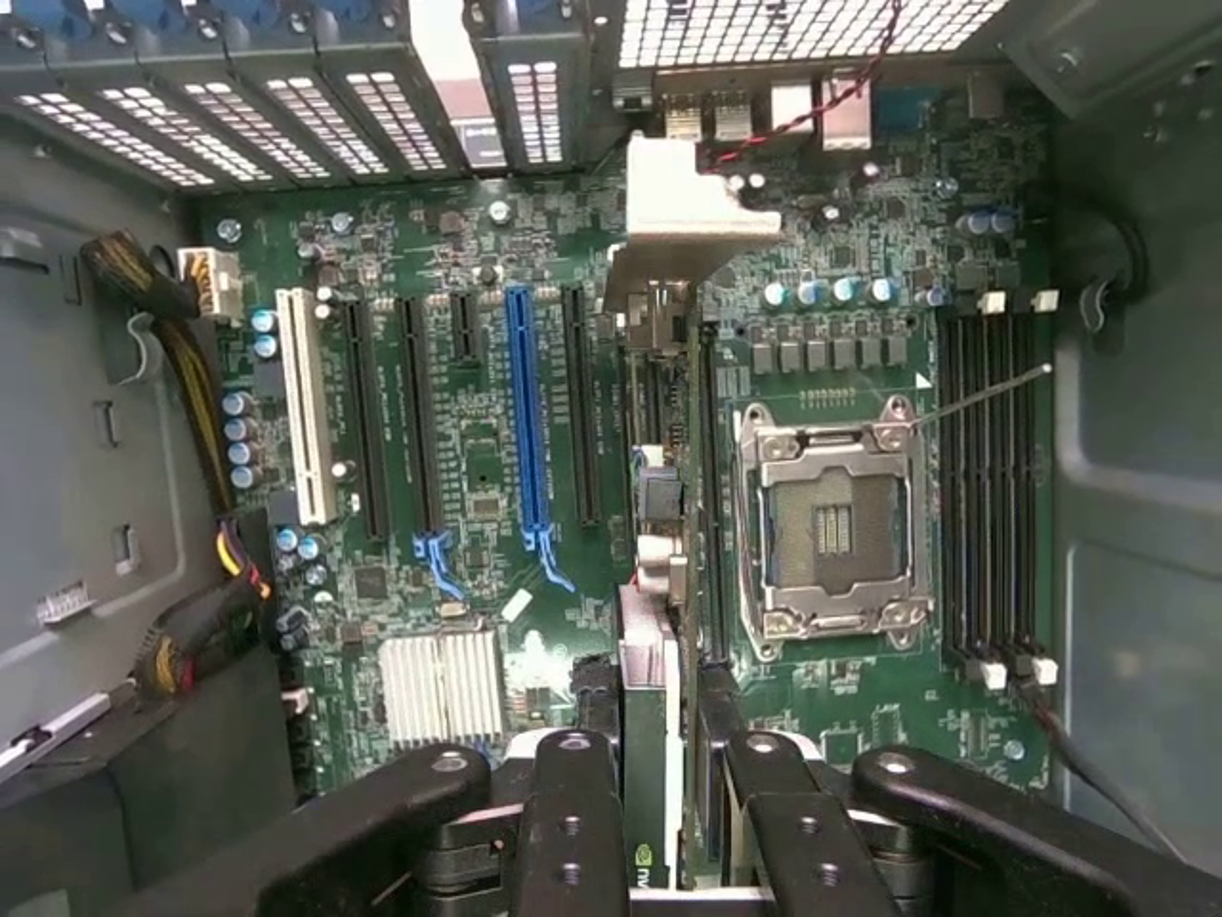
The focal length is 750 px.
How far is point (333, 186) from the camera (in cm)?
27.6
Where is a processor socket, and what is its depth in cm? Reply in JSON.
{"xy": [835, 516], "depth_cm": 29.4}
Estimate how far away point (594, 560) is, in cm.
29.5
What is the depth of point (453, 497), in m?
0.29
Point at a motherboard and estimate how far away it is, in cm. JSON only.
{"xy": [478, 440], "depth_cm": 28.8}
